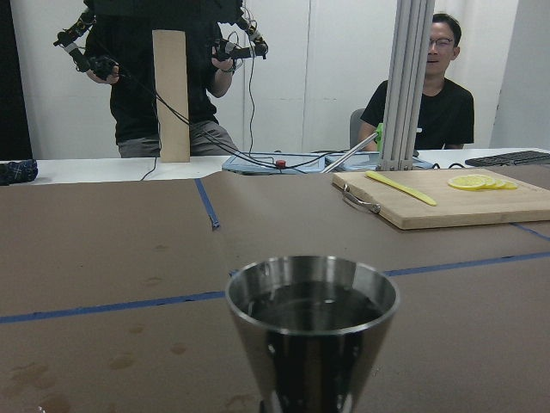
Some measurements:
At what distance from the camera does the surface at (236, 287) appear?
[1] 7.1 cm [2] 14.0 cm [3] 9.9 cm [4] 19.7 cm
4
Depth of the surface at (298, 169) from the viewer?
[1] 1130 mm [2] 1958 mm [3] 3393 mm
1
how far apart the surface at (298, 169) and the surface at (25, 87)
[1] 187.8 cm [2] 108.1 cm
1
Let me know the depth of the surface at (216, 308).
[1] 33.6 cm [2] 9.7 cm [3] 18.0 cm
1
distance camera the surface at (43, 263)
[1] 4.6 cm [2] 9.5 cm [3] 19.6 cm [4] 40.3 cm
4
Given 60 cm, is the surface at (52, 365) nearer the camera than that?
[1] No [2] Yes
2
